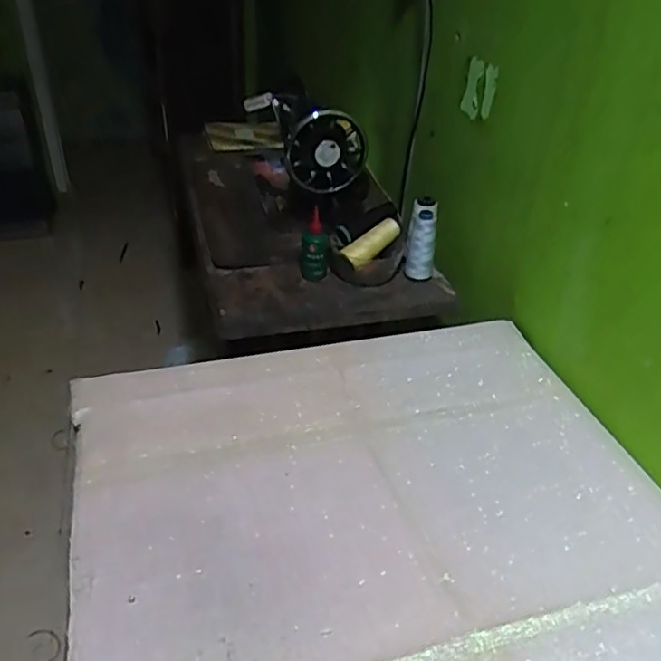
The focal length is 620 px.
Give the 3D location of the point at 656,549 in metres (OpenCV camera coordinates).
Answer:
(0.315, 0.211, 0.596)

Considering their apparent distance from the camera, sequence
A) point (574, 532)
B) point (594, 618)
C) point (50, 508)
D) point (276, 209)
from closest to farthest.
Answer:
point (594, 618)
point (574, 532)
point (276, 209)
point (50, 508)

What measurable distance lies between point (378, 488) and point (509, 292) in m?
0.379

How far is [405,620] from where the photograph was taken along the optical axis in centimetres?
53.8

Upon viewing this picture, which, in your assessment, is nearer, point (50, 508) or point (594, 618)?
point (594, 618)

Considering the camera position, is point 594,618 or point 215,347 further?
point 215,347

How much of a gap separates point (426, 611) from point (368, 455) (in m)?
0.190

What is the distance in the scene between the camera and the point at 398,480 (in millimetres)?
670

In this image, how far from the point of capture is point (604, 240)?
27.33 inches

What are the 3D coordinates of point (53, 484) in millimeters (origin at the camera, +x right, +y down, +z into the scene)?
(-669, 373, 1491)

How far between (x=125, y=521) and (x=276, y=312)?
0.383 meters

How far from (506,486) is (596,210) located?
1.083ft

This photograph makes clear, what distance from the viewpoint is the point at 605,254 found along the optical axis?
69.4 cm

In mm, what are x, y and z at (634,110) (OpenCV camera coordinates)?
(309, -224, 626)

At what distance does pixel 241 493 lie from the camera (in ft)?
2.107

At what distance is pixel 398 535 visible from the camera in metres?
0.611

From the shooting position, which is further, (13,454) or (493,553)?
(13,454)

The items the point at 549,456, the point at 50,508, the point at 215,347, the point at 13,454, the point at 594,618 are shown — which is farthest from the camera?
the point at 13,454

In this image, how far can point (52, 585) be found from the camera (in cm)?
128.3

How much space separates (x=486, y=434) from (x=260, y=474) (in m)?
0.269

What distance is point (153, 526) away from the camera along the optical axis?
0.601 meters

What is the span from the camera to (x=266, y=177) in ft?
4.047

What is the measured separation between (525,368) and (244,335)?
0.390 meters
